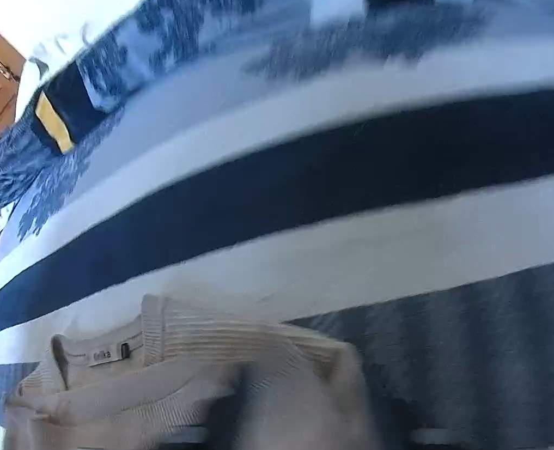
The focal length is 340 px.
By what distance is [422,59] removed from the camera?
0.942ft

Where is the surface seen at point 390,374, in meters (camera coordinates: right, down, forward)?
(0.058, 0.076, 0.153)

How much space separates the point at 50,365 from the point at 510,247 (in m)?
0.394

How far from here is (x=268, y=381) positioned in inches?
6.01

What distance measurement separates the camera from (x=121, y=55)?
53.2 centimetres

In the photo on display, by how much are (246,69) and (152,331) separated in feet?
1.152

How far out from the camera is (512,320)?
0.137 metres

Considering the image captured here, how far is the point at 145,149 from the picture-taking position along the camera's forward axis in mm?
414

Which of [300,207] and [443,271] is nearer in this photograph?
[443,271]

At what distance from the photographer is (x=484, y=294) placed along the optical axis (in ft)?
0.499

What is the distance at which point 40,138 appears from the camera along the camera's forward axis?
0.600 metres

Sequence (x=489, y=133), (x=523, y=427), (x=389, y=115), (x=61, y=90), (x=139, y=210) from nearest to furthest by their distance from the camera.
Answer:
(x=523, y=427), (x=489, y=133), (x=389, y=115), (x=139, y=210), (x=61, y=90)

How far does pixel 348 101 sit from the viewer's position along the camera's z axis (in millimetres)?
288

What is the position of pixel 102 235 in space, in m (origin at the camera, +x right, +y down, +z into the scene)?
(-0.203, 0.004, 0.352)

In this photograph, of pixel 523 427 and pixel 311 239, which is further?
pixel 311 239

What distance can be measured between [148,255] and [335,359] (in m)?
0.203

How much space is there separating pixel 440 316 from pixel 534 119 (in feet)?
0.603

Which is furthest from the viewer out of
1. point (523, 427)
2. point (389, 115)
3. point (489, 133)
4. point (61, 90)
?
point (61, 90)

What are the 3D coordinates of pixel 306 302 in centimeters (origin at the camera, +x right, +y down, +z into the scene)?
(1.8, 4.6, 19.5)

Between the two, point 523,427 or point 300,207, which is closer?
point 523,427

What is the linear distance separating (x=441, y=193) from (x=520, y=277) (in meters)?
0.074

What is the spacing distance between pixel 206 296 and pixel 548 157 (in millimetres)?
268

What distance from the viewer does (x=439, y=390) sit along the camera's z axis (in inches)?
5.38
